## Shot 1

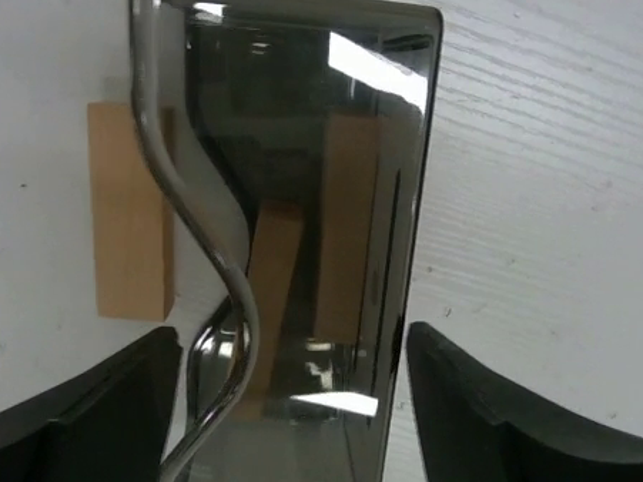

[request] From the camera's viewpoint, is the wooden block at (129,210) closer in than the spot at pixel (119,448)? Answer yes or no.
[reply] No.
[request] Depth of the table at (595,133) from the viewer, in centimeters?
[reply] 19.7
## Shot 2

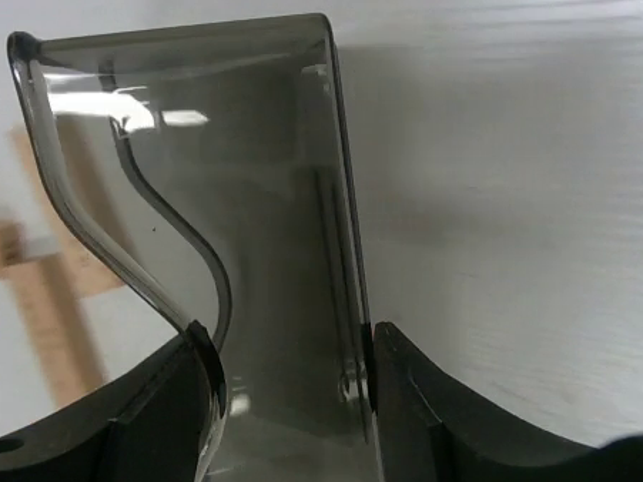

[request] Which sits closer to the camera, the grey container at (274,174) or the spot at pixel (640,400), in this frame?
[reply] grey container at (274,174)
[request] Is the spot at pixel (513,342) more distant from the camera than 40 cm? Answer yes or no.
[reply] No.
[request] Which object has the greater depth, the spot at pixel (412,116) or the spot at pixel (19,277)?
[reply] spot at pixel (19,277)
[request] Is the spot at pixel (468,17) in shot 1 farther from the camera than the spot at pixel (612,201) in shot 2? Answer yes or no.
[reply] Yes.
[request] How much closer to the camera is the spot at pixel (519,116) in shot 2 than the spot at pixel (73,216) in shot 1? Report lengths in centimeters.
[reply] 3.9
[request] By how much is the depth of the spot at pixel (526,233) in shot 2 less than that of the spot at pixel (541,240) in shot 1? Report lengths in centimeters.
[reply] 3.6
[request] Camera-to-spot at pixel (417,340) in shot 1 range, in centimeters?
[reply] 13.4
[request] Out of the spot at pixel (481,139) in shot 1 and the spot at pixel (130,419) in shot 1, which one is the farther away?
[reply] spot at pixel (481,139) in shot 1
